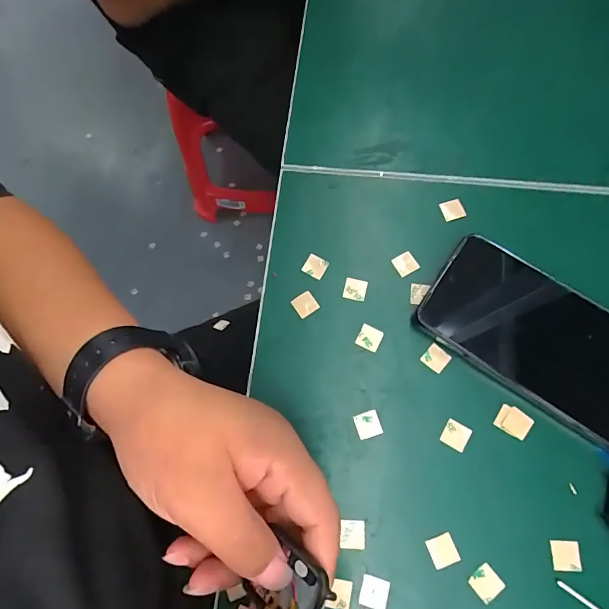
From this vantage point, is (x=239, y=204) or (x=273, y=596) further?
(x=239, y=204)

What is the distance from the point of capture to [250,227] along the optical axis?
1.07m

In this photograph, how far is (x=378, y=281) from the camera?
28.4 cm

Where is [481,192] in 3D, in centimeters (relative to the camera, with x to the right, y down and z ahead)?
(13.1, -8.3, 29.4)

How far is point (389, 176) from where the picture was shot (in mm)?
306

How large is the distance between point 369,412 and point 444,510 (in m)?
0.07

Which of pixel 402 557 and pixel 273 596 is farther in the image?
pixel 402 557

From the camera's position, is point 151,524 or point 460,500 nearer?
point 460,500

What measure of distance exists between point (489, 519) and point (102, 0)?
66.5 cm

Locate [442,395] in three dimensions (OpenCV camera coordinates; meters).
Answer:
(0.089, 0.059, 0.257)

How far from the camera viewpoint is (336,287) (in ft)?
0.93

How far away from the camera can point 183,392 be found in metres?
0.21

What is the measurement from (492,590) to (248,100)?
2.094 ft

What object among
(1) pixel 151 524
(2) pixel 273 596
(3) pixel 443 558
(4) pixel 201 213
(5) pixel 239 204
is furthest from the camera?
(4) pixel 201 213

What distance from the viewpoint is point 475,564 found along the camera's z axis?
9.09 inches

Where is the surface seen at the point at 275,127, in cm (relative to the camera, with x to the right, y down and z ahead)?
(-4.8, -29.5, 66.3)

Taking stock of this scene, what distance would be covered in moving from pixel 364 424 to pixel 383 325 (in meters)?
0.07

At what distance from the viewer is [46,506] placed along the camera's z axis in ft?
0.70

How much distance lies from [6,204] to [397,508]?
1.101 feet

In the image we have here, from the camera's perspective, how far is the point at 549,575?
0.23 metres

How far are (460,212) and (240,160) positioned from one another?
1.01 meters

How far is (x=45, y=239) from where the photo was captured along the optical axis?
0.28 meters

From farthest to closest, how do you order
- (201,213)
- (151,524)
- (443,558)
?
(201,213) > (151,524) > (443,558)
